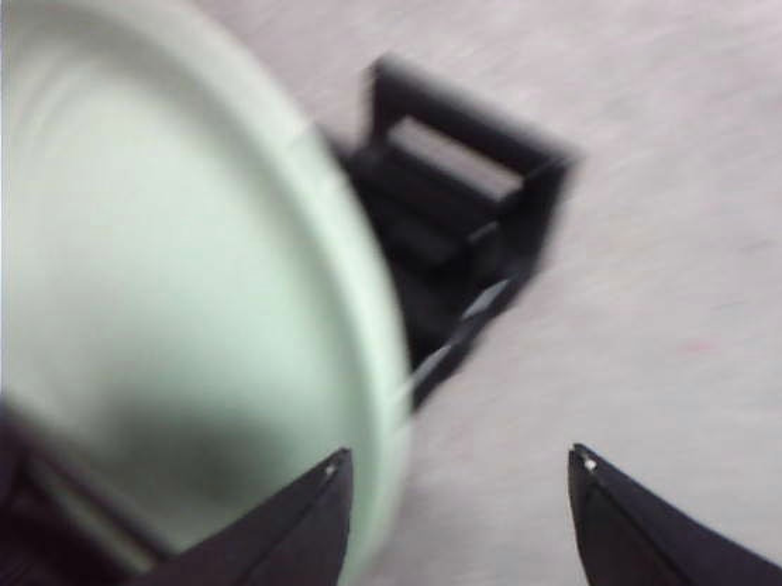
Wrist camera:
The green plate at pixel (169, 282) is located 12.3 cm from the end effector's fingertips.
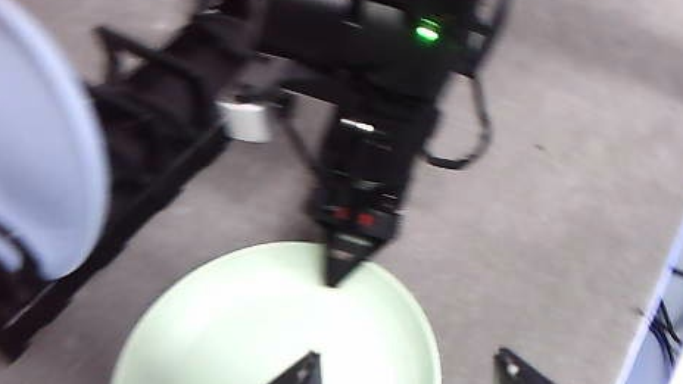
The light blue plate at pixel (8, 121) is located 41.5 cm from the end effector's fingertips.
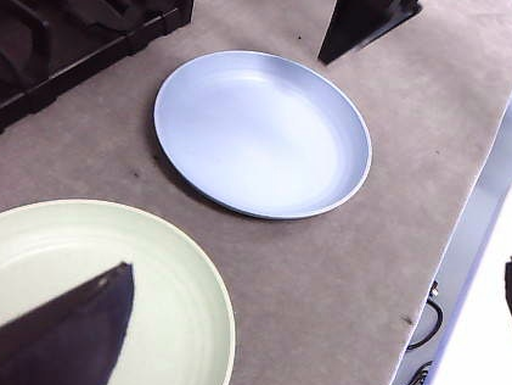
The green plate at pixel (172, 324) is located 27.8 cm from the end effector's fingertips.
